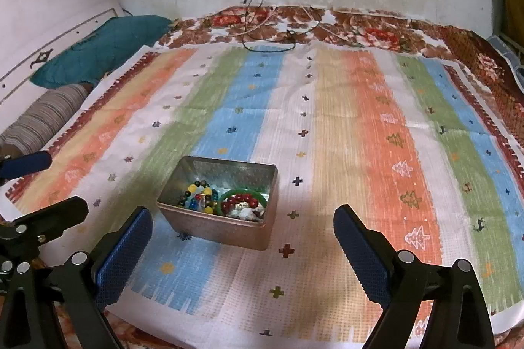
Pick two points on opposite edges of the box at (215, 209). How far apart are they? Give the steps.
Physical size ≈ 11.3 cm
Edge pixels: (210, 240), (224, 160)
Size in pixels = √((224 − 210)² + (240 − 160)²) = 81 px
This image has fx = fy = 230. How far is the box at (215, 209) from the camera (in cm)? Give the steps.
Depth = focal length × physical size ÷ size in pixels = 230 × 11.3 ÷ 81 = 32.1 cm
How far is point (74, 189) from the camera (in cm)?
38.0
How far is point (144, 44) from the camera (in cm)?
92.3
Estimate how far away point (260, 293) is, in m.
0.23
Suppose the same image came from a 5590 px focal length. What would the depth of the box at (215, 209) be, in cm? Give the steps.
Depth = focal length × physical size ÷ size in pixels = 5590 × 11.3 ÷ 81 = 779.8 cm
